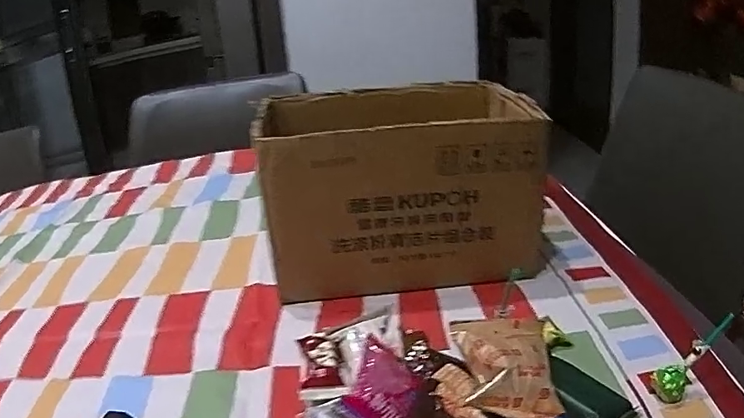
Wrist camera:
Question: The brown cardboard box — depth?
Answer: About 38.2 cm

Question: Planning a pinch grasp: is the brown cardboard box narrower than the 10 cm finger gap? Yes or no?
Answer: No

